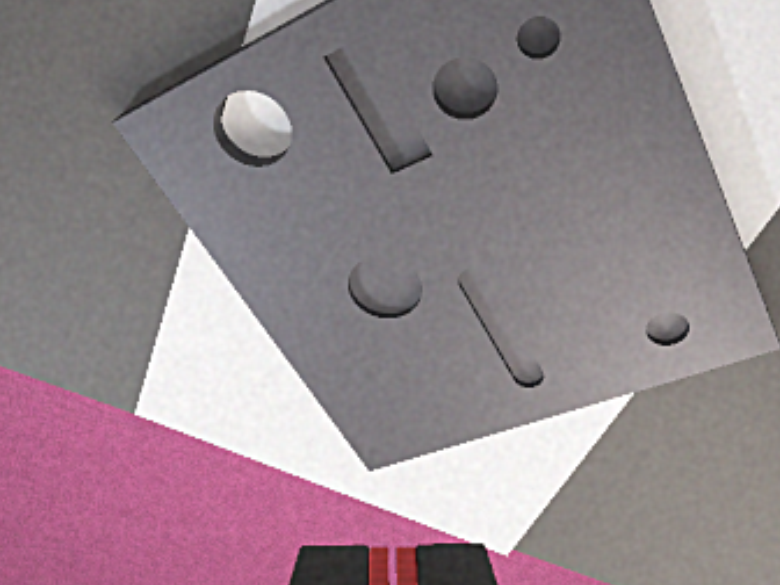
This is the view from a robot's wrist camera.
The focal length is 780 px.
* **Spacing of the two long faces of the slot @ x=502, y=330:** 13 millimetres
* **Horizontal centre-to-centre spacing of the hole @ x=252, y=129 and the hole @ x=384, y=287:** 83 millimetres
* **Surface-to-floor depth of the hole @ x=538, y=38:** 6 millimetres
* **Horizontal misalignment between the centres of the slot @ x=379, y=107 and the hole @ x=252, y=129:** 49 millimetres
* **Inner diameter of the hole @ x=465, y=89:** 23 millimetres
